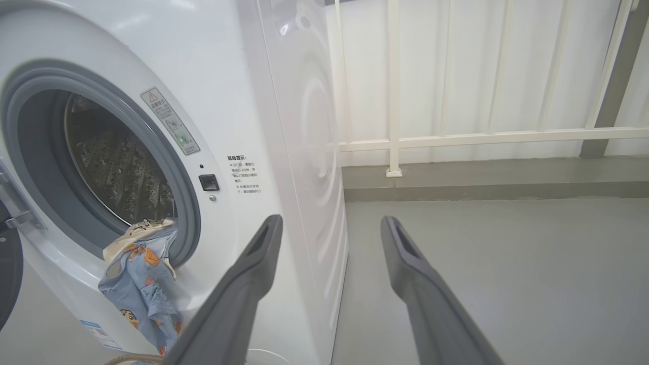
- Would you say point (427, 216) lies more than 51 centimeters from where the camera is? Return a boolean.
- true
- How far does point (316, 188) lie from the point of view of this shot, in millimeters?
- 439 millimeters
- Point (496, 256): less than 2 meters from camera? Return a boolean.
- true
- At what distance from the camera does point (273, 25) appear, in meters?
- 0.269 meters
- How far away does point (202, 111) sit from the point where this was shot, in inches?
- 9.9 inches
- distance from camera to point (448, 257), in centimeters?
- 76.5 centimeters
